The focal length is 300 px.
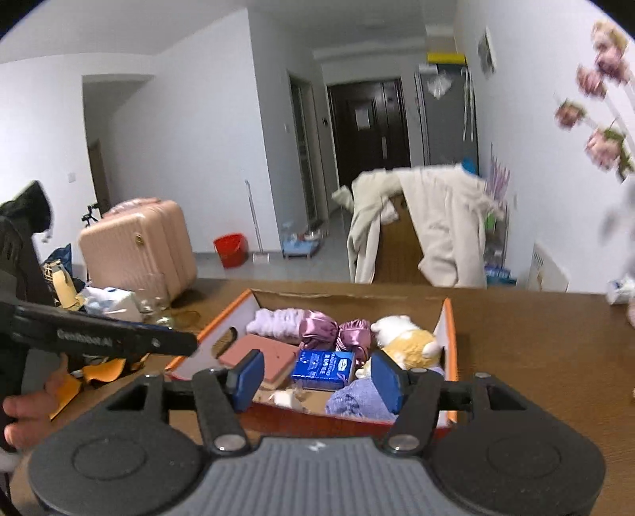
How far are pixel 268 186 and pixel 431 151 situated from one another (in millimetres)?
1639

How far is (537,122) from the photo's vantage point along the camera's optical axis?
0.920 m

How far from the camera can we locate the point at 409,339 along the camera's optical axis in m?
0.353

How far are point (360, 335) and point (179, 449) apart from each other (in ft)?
1.119

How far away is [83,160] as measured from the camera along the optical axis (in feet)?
6.315

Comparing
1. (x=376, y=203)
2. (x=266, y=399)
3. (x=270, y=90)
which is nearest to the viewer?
(x=266, y=399)

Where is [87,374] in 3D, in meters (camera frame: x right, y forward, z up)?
(-0.430, 0.404, -0.163)

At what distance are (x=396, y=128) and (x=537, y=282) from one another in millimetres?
3731

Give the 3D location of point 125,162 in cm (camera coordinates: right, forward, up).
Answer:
(-258.8, 306.4, 164.8)

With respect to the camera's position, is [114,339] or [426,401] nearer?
[426,401]

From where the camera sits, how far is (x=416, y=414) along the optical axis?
0.069m

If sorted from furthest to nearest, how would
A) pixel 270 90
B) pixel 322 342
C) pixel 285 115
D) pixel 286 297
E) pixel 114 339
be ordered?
pixel 285 115 > pixel 270 90 > pixel 286 297 > pixel 322 342 > pixel 114 339

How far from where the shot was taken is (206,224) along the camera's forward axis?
10.215ft

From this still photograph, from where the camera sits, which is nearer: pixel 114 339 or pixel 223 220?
pixel 114 339

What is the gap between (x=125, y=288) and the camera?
613 millimetres

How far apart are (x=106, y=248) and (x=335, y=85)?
459.6 cm

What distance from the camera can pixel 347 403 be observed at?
0.994 feet

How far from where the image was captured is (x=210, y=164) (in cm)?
276.6

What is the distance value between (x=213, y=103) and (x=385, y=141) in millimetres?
2717

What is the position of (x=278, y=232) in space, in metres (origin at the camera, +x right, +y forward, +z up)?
(-0.417, 2.937, 0.546)

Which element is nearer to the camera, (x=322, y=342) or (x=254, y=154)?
(x=322, y=342)

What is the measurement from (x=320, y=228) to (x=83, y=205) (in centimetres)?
287.1

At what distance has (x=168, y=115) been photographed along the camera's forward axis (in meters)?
2.609
